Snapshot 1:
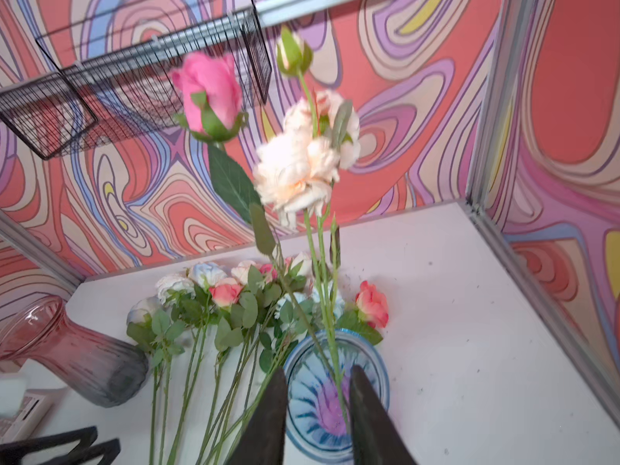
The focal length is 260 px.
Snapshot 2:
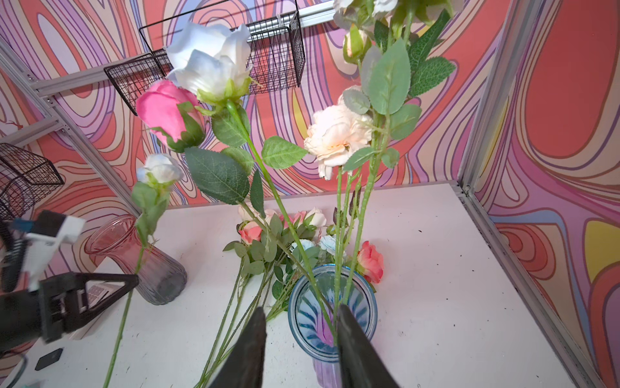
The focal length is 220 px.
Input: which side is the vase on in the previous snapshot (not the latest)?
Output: left
